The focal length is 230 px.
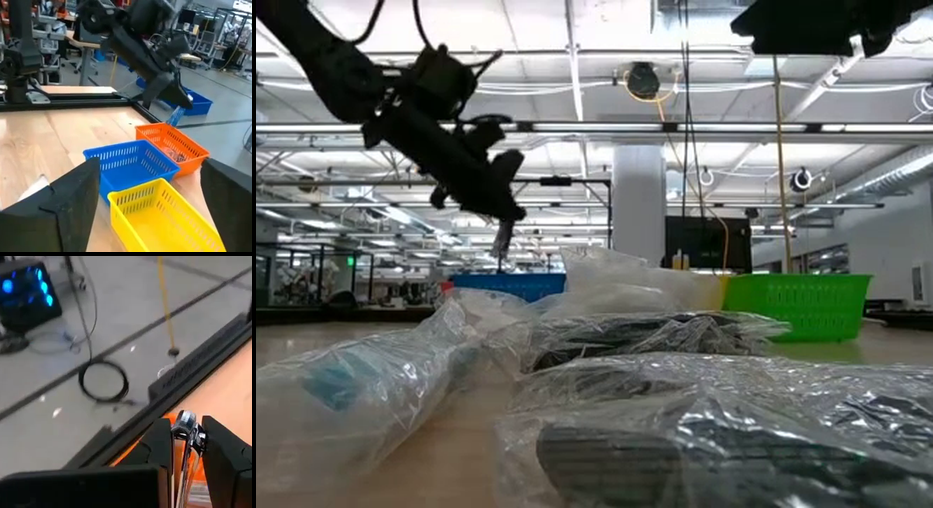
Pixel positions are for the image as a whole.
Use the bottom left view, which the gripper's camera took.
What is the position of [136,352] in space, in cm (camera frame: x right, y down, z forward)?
(8.9, -22.6, 175.0)

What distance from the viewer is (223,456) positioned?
0.207 ft

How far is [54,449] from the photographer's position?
130.2 cm

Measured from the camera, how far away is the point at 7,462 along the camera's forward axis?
1.304 metres

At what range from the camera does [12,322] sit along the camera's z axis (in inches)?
82.56

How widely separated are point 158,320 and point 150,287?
65.5 centimetres

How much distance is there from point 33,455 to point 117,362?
2.622 ft

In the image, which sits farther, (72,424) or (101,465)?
(72,424)

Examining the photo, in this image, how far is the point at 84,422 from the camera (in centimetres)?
138.9

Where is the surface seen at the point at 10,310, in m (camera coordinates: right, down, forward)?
(-0.932, -0.588, 2.050)

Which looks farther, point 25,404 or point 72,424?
point 25,404

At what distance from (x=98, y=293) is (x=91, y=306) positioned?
0.269 meters

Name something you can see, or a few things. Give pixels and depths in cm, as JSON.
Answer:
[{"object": "thin silvery stick", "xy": [185, 426], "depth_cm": 8.9}]

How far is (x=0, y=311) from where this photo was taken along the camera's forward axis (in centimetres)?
201.9

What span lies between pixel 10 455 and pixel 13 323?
1225 millimetres

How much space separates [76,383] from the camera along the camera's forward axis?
162.0 centimetres

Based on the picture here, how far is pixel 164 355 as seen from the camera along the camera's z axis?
1673mm

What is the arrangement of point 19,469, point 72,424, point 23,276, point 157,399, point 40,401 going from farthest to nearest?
1. point 23,276
2. point 40,401
3. point 72,424
4. point 19,469
5. point 157,399
